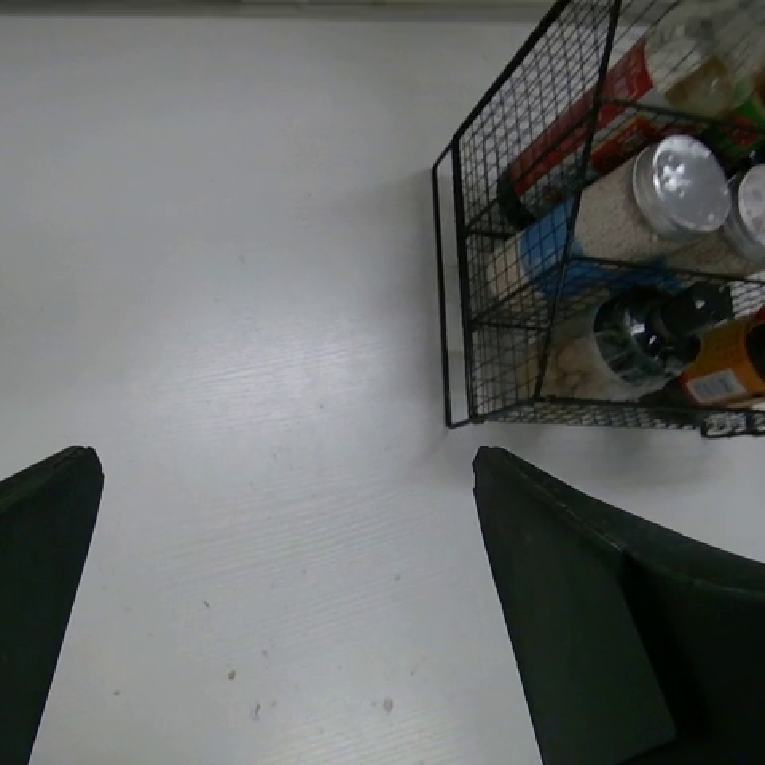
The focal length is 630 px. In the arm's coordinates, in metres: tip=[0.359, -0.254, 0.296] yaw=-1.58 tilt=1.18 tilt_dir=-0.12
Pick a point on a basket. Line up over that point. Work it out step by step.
Basket: pixel (491, 370)
Going straight down, the gripper lands at: (191, 529)
Gap right in the image ≈ 0.222 m
Gap up in the image ≈ 0.122 m
Image right, in the arm's axes = (cos(yaw), sin(yaw)) = (cos(-1.58), sin(-1.58)) = (-0.009, -1.000)
Image up, in the arm's axes = (-sin(yaw), cos(yaw)) = (1.000, -0.009)
Move = gap right * image right + gap up * image up = 0.222 * (-0.009, -1.000) + 0.122 * (1.000, -0.009) = (0.120, -0.223) m
New position = tip + move = (0.359, -0.254) + (0.120, -0.223) = (0.479, -0.477) m
Length of the move = sqrt(0.120^2 + (-0.223)^2) = 0.253 m
Lined up before moving (within 0.02 m)? 0.253 >= 0.02, so no
